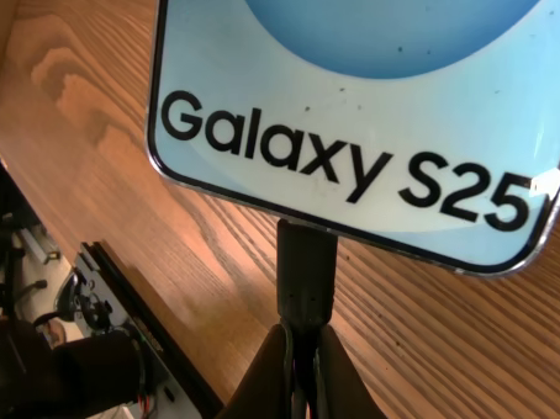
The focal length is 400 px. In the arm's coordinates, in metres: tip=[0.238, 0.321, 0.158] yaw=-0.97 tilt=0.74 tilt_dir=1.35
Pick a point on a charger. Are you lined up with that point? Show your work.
Charger: at (307, 271)
Going straight down, the gripper lands at: (454, 275)
Gap right in the picture ≈ 0.007 m (measured parallel to the ground, though from here the point appears left of the landing spot)
Gap up in the picture ≈ 0.018 m
Picture right, in the arm's axes = (cos(yaw), sin(yaw)) = (cos(-0.97), sin(-0.97)) = (0.565, -0.825)
Picture up, in the arm's axes = (-sin(yaw), cos(yaw)) = (0.825, 0.565)
Move = gap right × picture right + gap up × picture up = 0.007 × (0.565, -0.825) + 0.018 × (0.825, 0.565) = (0.019, 0.004) m
Goal = tip + move = (0.238, 0.321) + (0.019, 0.004) = (0.257, 0.325) m
Length of the move = √(0.019² + 0.004²) = 0.019 m
Lined up (within 0.02 m)? 0.019 < 0.02, so yes
